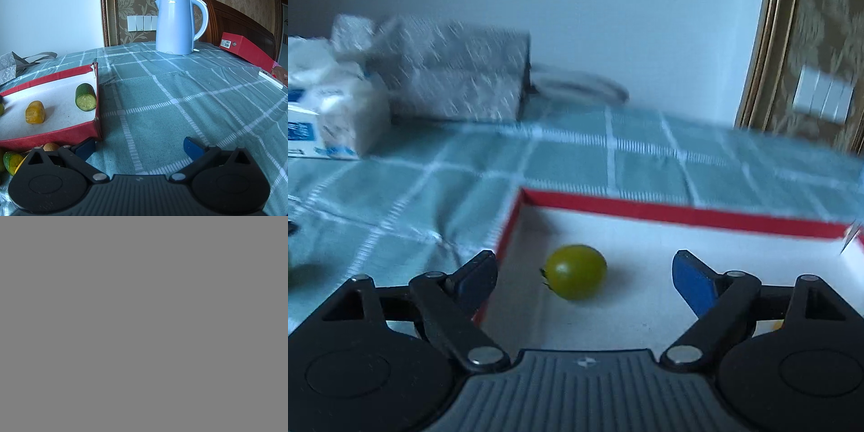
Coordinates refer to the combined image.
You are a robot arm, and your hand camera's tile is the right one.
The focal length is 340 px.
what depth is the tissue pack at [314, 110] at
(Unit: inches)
10.2 inches

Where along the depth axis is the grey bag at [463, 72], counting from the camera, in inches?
15.7 inches

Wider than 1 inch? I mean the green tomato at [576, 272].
Yes

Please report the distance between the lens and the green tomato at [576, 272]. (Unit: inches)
7.3 inches

